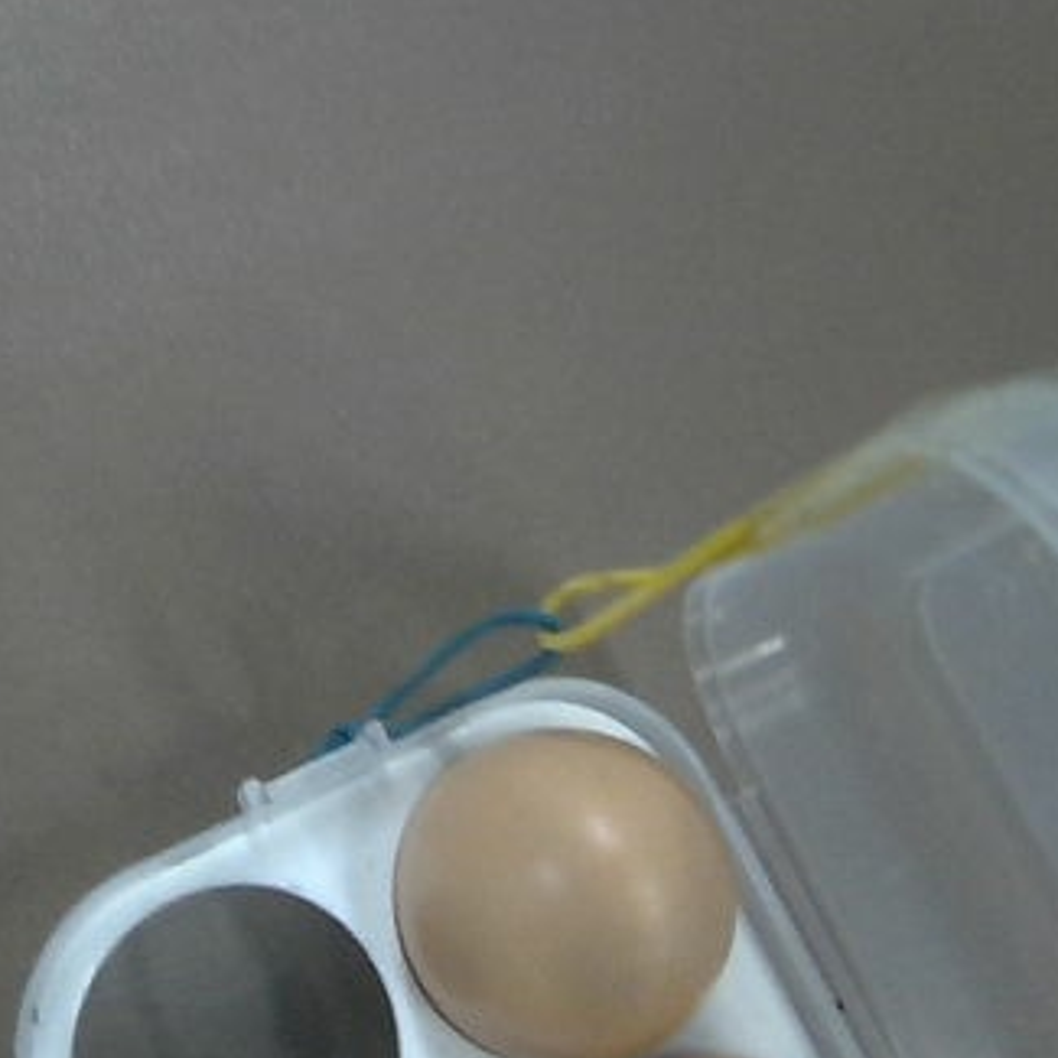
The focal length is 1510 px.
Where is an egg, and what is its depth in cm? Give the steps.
Position in the image: (564, 877)
Edges: (395, 898), (737, 898)
Size in pixels = 737 - 395 = 342 px
Physical size ≈ 4.4 cm
Distance = focal length · physical size / size in pixels = 1510 · 4.4 / 342 = 19.4 cm
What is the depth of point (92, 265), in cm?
26.1
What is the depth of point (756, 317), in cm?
28.5
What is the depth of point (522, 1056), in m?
0.20
